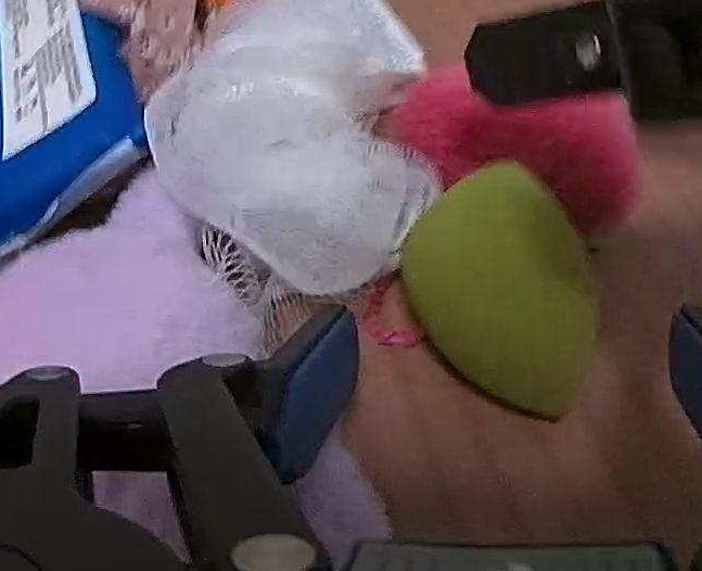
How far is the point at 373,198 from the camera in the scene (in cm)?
17.6

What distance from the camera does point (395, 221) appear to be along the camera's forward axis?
0.18 metres

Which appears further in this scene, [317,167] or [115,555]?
[317,167]

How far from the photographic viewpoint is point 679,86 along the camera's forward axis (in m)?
0.11

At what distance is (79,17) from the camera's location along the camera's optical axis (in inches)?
8.28

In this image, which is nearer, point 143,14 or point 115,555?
point 115,555

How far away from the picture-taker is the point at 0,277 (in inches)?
6.35

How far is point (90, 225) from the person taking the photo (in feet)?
0.63

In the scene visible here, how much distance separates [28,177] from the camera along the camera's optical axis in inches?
7.24

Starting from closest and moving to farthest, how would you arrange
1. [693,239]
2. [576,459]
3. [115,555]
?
[115,555]
[576,459]
[693,239]

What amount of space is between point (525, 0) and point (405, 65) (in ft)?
0.33

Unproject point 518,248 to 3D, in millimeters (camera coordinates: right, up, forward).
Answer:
(34, 8, 165)

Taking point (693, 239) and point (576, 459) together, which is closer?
point (576, 459)

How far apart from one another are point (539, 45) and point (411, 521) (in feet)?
0.32

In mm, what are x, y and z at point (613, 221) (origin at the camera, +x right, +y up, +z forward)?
(66, 15, 198)

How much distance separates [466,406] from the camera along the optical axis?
0.599 feet

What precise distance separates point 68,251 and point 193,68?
0.169ft

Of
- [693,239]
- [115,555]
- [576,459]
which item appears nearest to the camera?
[115,555]

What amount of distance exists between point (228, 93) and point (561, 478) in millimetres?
111

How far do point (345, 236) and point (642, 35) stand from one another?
0.08 m

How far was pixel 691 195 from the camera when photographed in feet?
0.77

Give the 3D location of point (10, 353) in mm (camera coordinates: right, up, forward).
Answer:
(-65, -15, 145)

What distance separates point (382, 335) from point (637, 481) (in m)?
0.07
